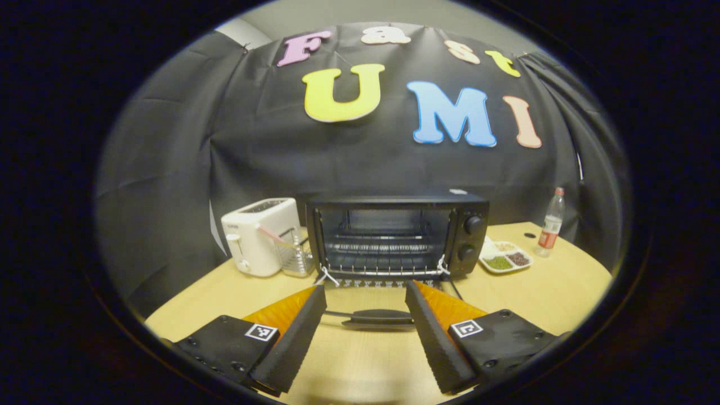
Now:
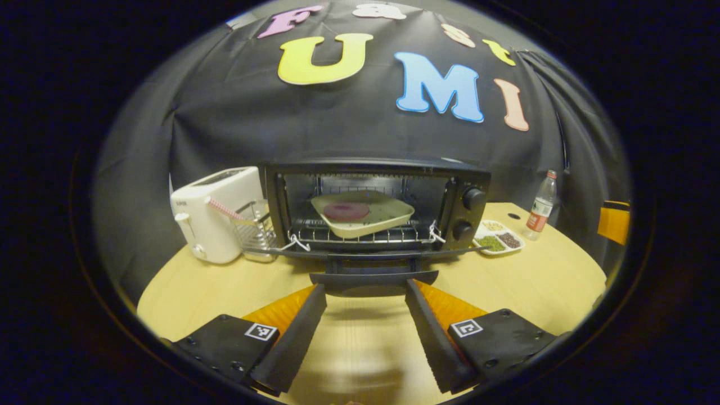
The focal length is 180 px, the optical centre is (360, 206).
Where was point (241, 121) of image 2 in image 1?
[276, 154]
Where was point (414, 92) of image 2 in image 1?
[429, 123]
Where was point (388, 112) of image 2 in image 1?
[407, 145]
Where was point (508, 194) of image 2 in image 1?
[525, 214]
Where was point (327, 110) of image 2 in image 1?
[353, 146]
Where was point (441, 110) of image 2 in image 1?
[455, 139]
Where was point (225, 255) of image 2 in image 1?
[267, 270]
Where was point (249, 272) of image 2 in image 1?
[286, 284]
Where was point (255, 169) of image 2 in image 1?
[293, 200]
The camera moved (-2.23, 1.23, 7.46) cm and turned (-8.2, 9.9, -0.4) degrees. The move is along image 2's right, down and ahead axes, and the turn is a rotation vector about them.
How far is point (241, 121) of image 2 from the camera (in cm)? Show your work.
Match in image 1: (276, 154)
Lens distortion: too large to triangulate
Depth ≈ 45.3 cm
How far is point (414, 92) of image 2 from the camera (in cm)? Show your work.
Match in image 1: (429, 123)
Lens distortion: too large to triangulate
Depth ≈ 47.4 cm
